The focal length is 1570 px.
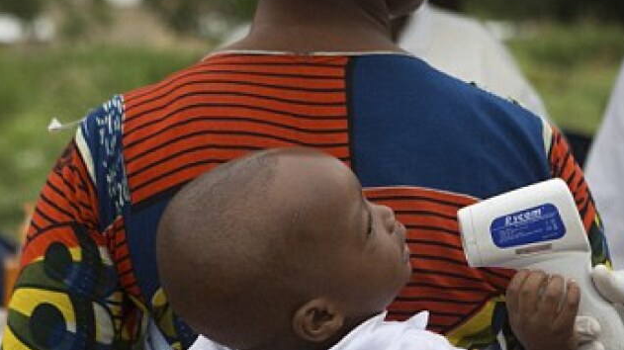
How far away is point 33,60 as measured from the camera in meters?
18.7

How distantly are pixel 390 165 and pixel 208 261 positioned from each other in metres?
0.25

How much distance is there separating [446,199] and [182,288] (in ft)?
1.00

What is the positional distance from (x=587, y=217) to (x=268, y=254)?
1.36ft

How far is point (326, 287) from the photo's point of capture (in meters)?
1.45

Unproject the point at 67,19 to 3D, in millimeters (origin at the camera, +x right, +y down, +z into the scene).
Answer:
(-3385, -2159, 22026)

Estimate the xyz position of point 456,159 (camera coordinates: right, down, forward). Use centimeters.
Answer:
(15, -2, 161)

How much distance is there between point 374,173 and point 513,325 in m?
0.21

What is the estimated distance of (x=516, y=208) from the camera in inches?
58.7

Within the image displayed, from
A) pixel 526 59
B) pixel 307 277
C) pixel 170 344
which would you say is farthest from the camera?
pixel 526 59

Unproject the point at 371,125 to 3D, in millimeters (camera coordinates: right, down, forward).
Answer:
(61, -51, 1606)

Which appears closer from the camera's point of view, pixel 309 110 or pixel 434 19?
pixel 309 110

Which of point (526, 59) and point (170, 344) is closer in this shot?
point (170, 344)

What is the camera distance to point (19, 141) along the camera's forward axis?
16187mm

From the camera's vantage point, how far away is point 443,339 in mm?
1524

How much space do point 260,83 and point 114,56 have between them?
16.2 m

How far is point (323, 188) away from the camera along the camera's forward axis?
1446 millimetres

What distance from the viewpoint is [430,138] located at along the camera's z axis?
1606 millimetres

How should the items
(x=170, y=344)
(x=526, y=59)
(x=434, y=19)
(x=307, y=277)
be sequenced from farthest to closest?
(x=526, y=59) > (x=434, y=19) > (x=170, y=344) > (x=307, y=277)

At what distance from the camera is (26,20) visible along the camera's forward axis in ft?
68.6

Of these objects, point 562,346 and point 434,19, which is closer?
point 562,346

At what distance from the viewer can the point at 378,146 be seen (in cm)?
160

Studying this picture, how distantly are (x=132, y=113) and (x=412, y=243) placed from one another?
12.8 inches
